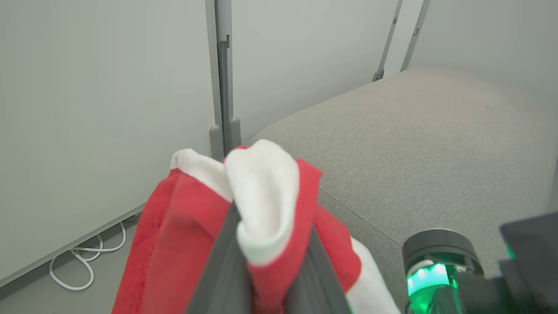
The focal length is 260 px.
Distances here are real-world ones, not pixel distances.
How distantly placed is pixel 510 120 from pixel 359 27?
0.71 meters

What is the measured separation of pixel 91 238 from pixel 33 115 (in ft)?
1.36

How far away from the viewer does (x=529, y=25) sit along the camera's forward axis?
2.964 feet

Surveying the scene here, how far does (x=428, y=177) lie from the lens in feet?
1.47

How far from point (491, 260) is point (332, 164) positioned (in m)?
0.27

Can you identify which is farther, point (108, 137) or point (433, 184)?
point (108, 137)

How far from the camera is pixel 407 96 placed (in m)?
0.74

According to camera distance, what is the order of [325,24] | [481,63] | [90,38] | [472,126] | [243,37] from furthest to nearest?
[481,63] > [325,24] > [243,37] > [472,126] > [90,38]

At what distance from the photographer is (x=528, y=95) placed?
0.89m

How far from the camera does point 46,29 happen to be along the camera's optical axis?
41.0 cm

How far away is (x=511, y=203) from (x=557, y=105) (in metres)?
0.79

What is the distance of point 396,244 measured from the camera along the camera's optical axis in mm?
375

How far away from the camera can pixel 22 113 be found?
1.435 feet

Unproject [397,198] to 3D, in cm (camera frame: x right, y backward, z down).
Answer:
(19.2, -41.5, 6.8)

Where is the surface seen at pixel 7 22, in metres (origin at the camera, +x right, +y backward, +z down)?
(-0.437, -0.369, -0.217)

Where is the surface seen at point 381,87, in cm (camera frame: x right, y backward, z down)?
(33.9, -83.7, -23.1)

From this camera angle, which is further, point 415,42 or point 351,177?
point 415,42

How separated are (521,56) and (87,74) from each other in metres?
1.43

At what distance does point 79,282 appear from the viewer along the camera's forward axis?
2.021 feet

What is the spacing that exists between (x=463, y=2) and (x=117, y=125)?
136.6cm

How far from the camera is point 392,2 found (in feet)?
3.98

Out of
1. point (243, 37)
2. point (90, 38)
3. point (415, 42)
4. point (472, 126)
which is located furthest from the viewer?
point (415, 42)

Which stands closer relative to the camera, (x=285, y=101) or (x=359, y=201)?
(x=359, y=201)
